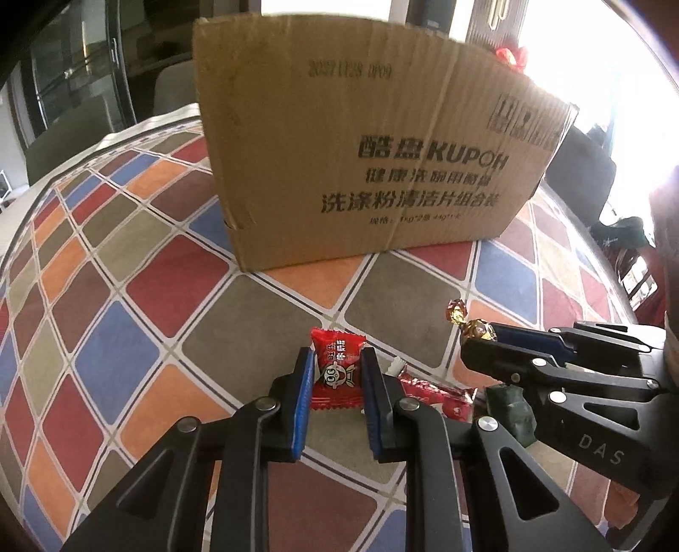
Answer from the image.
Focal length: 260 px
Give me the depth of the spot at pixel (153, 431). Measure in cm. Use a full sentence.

The spot at pixel (153, 431) has a depth from the camera of 10.5 centimetres.

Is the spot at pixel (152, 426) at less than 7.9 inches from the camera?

Yes

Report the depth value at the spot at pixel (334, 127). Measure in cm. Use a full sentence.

The range from the camera to the spot at pixel (334, 127) is 9.3 centimetres.

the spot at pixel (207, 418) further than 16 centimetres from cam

No

